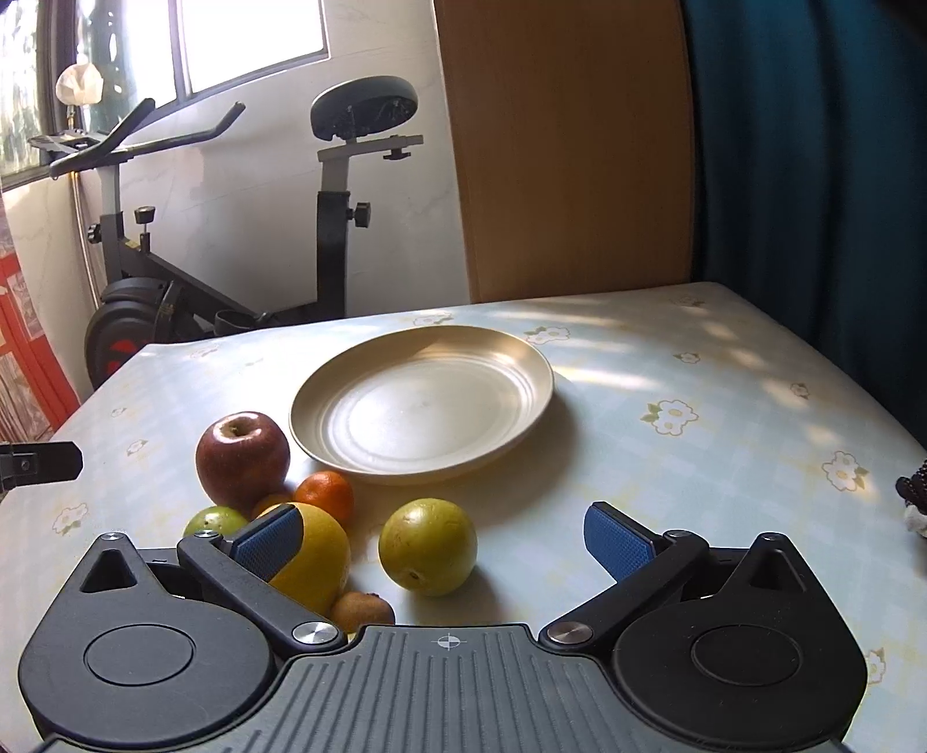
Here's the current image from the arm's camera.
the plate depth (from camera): 32.1 cm
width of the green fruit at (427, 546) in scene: 4.3 cm
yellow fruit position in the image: (318, 556)
